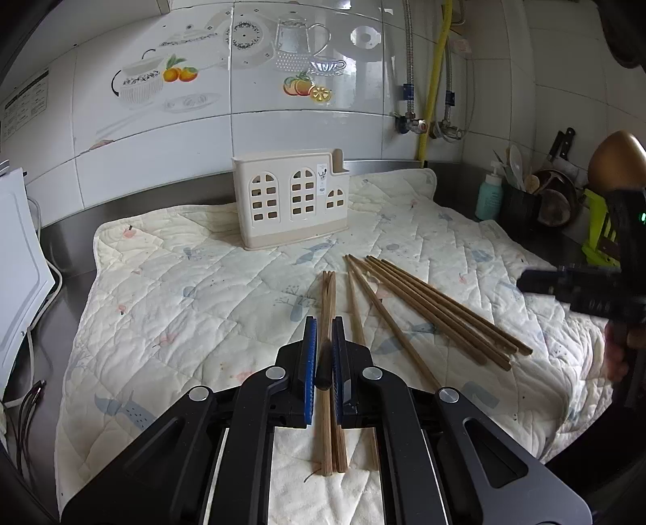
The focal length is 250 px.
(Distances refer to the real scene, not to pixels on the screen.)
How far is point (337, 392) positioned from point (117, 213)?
0.479 metres

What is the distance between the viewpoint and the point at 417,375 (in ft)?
0.618

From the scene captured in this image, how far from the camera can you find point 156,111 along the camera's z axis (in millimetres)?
299

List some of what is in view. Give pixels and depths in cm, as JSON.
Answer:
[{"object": "cream utensil holder", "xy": [291, 198], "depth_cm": 36.9}, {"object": "yellow hose", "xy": [434, 81], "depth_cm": 43.7}, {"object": "quilted mat", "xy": [170, 307], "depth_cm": 25.5}, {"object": "teal bottle", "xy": [489, 198], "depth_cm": 51.5}]

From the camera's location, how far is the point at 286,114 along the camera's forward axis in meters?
0.409

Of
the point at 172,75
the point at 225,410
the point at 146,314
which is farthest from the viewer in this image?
the point at 172,75

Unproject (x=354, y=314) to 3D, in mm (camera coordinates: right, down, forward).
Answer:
(31, 55, 255)

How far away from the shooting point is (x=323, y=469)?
0.399 ft

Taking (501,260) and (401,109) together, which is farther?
(401,109)

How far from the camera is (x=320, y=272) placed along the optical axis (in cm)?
32.8

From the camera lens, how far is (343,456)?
12.8cm

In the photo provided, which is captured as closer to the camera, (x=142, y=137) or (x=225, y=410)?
(x=225, y=410)

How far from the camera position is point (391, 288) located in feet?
0.962

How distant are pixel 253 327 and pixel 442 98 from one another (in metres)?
0.665

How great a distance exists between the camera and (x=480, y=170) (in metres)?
0.597

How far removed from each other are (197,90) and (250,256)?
1.036 feet

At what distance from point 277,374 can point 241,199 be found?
1.028ft

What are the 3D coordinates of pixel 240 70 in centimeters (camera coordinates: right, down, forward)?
(-15.3, -34.1, 32.9)
